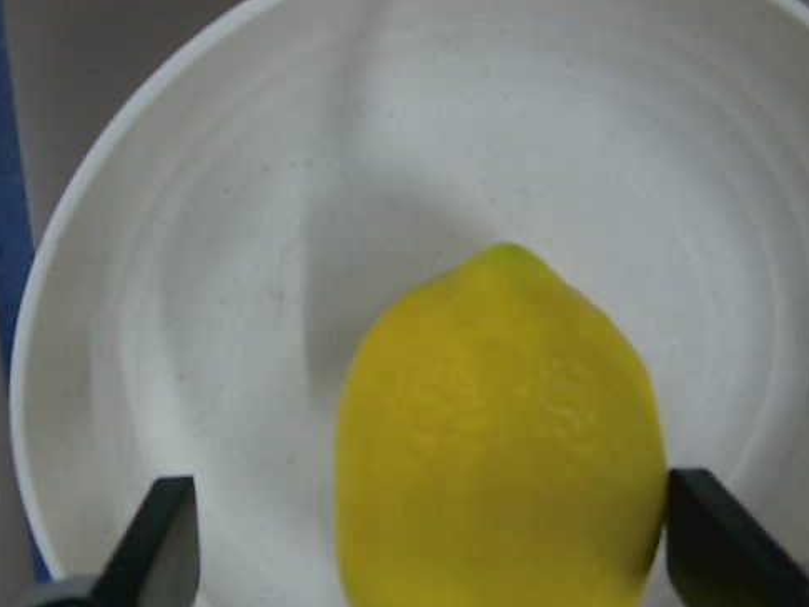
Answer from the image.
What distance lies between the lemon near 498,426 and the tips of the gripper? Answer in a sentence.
Measured at the fingertips, my distance to the lemon near 498,426 is 45 mm.
